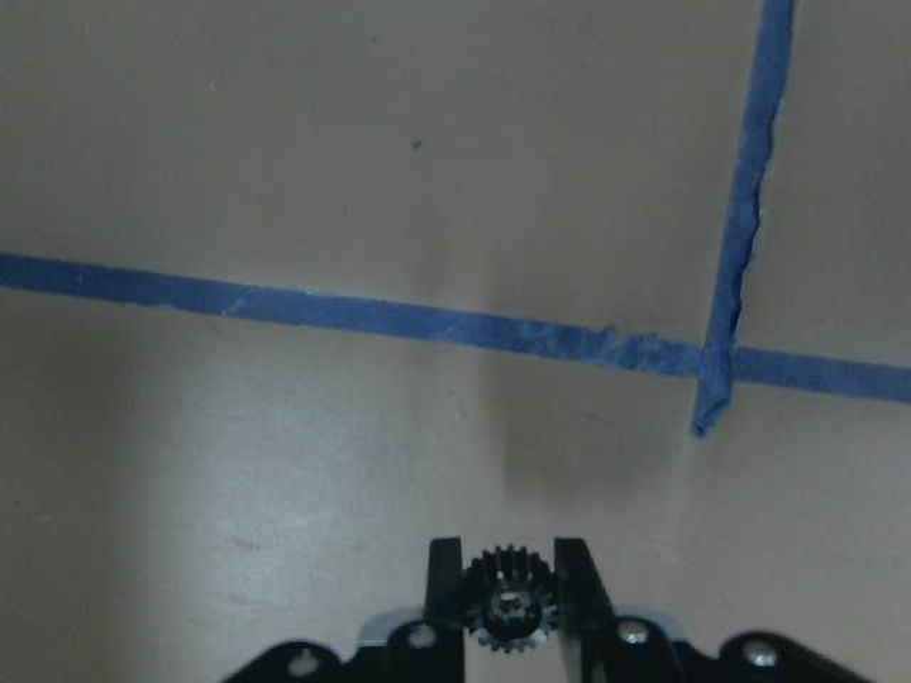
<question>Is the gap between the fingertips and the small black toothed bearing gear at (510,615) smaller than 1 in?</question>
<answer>Yes</answer>
